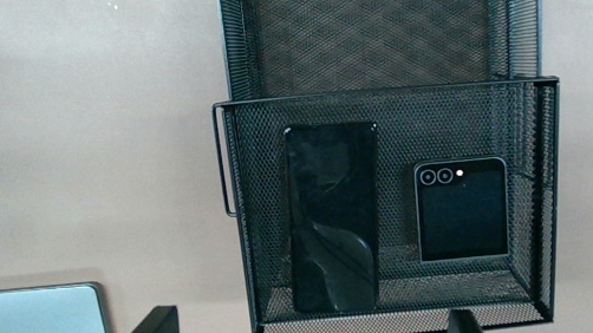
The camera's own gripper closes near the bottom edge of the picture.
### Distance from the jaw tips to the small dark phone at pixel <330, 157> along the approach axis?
The remaining forward travel before the fingers are even with the small dark phone at pixel <330, 157> is 19.1 cm.

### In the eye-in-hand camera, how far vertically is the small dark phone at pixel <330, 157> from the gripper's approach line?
From the hand camera's perspective, the small dark phone at pixel <330, 157> is offset from the gripper centerline by 3.5 cm up.

